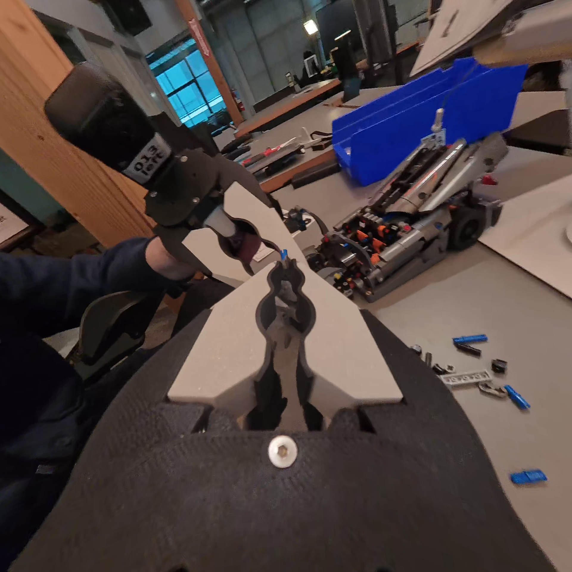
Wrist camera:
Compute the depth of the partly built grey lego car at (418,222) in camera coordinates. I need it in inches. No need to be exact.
10 inches
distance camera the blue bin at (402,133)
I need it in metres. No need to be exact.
0.43 metres
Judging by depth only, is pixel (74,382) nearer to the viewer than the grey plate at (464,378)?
no
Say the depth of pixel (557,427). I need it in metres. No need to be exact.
0.15 metres
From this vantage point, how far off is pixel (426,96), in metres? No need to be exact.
0.55 metres
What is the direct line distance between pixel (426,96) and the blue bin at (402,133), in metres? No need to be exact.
0.24 metres
